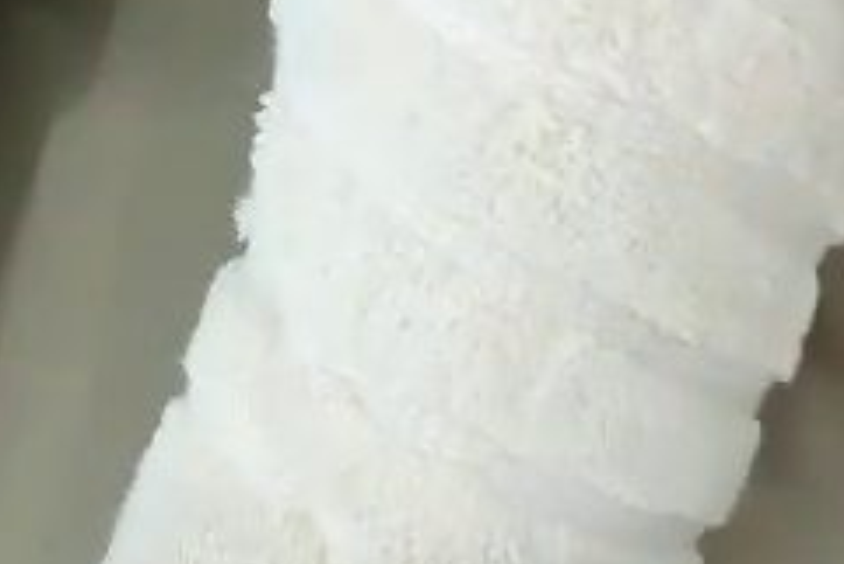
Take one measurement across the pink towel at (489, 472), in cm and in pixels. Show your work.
Real size ≈ 6.5 cm
Edges: (183, 366), (699, 545)
Apparent size = √((699 − 183)² + (545 − 366)²) = 546 px
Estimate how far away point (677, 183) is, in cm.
12.8
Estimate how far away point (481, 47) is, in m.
0.13
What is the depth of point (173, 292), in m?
0.22
